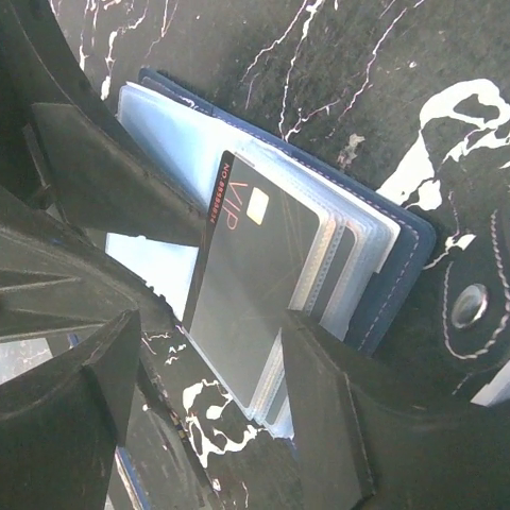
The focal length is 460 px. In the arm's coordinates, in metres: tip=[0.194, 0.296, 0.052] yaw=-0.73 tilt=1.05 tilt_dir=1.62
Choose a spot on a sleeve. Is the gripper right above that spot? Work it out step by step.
Sleeve: pixel (249, 287)
Where the gripper would land: (260, 304)
Error right in the picture ≈ -0.006 m
Error up in the picture ≈ 0.005 m
Picture right, in the arm's axes = (cos(yaw), sin(yaw)) = (cos(-0.73), sin(-0.73)) = (0.745, -0.667)
Picture up, in the arm's axes = (-sin(yaw), cos(yaw)) = (0.667, 0.745)
Move = error right × picture right + error up × picture up = -0.006 × (0.745, -0.667) + 0.005 × (0.667, 0.745) = (-0.001, 0.008) m
Target = tip + move = (0.194, 0.296) + (-0.001, 0.008) = (0.193, 0.304) m
Length of the move = √((-0.001)² + 0.008²) = 0.008 m
Lined up (within 0.02 m)? 0.008 < 0.02, so yes
